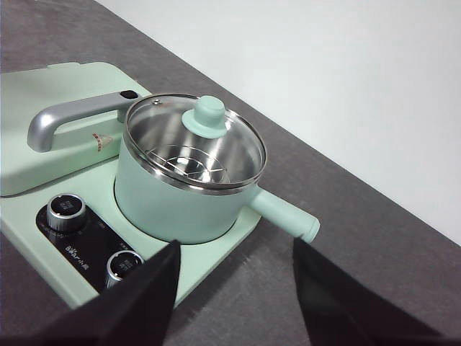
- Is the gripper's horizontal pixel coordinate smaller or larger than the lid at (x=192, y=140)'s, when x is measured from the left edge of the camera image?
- Larger.
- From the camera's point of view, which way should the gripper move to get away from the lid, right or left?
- Right.
